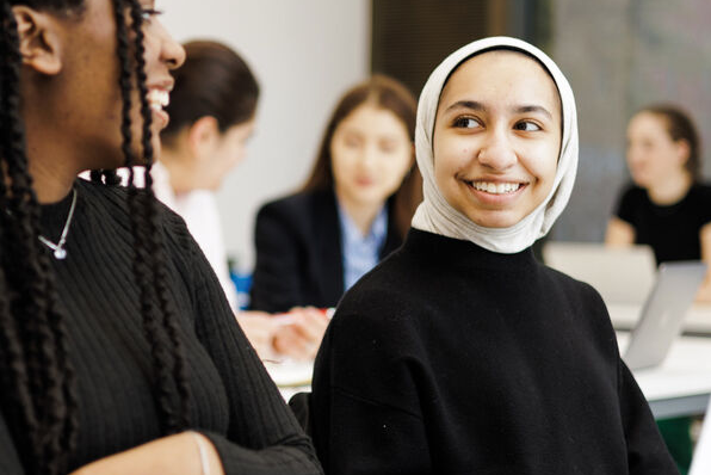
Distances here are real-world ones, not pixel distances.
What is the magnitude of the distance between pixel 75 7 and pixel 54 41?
1.5 inches

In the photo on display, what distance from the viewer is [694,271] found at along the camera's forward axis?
10.8 ft

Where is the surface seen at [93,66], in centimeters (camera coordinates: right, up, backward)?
(-25, 16, -138)

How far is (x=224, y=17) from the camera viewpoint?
23.2 feet

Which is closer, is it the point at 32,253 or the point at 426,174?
the point at 32,253

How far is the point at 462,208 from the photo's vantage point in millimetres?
1846

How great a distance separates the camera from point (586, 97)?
7165 mm

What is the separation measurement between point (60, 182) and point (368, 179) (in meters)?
2.51

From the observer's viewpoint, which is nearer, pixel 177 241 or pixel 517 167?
pixel 177 241

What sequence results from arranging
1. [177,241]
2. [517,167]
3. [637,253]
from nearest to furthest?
[177,241] < [517,167] < [637,253]

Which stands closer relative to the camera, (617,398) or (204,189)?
(617,398)

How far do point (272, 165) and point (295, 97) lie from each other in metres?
0.39

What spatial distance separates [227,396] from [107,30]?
0.39m

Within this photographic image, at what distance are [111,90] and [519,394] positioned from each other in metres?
0.65

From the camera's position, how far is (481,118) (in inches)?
74.0

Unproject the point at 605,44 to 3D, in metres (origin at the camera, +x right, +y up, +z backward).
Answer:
(1.18, 0.91, -7.12)

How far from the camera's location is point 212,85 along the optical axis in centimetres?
351

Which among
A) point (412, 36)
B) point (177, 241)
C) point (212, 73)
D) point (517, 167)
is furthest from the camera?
point (412, 36)

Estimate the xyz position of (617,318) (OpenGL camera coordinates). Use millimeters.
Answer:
(798, -246, -4615)

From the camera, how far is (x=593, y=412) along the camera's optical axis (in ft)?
6.01

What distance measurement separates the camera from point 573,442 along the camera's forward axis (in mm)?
1795

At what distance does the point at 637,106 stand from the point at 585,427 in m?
5.36

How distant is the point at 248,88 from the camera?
360 cm
